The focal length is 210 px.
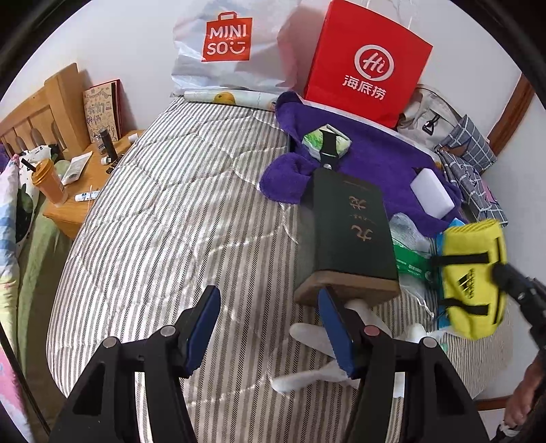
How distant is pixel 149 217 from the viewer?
0.687 ft

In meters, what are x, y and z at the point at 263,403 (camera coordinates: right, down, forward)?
(-0.006, 0.144, 0.139)

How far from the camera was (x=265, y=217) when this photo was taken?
0.234 m

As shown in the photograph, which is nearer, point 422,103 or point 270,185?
point 270,185

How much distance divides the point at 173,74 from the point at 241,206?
35.8 centimetres

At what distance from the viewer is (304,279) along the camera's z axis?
0.163 meters

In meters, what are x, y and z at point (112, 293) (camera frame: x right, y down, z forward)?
(-0.156, 0.056, 0.160)

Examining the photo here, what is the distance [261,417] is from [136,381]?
11.5cm

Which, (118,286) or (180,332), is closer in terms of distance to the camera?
(180,332)

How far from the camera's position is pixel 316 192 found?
182 millimetres

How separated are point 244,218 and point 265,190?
0.041m

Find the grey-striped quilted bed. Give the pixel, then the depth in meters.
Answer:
[164,218], 0.212 meters

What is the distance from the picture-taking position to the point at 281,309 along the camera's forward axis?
7.28 inches

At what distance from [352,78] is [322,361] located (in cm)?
48.2

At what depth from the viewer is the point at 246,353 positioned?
0.161 meters

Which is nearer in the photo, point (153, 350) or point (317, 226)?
point (153, 350)

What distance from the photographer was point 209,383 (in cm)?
14.1

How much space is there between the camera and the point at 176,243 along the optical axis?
0.200 m
